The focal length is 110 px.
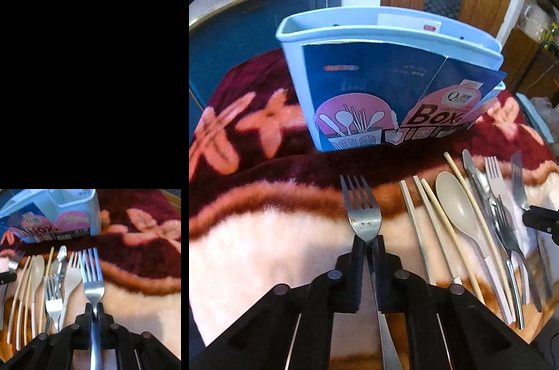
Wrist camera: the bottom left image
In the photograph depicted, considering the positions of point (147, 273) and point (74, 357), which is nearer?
point (74, 357)

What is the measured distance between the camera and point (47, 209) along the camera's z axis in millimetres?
112

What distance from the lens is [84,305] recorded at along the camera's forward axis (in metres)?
0.130

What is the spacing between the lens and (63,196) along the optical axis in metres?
0.142

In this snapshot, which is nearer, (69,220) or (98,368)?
(98,368)

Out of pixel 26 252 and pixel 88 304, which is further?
pixel 26 252

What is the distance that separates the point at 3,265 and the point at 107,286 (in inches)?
10.35

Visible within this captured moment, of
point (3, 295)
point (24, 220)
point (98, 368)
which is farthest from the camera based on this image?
point (3, 295)

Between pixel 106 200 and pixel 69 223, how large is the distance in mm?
151

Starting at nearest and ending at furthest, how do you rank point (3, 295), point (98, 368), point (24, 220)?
1. point (98, 368)
2. point (24, 220)
3. point (3, 295)

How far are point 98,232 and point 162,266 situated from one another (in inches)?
4.82

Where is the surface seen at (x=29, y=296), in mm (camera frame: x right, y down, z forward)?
(-101, 28, 153)

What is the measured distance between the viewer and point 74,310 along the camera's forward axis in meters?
0.131

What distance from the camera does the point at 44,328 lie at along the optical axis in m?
0.128

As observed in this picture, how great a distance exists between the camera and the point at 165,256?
12.9 cm

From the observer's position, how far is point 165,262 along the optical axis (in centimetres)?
12.6

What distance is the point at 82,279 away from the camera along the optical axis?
143 mm

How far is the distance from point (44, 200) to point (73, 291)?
129mm

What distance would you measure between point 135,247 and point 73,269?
3.83 inches

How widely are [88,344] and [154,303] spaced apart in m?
0.096

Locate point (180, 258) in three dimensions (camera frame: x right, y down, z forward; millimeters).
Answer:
(143, -34, 121)

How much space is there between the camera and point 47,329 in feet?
0.410

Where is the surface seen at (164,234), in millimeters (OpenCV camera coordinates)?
(149, -92, 162)
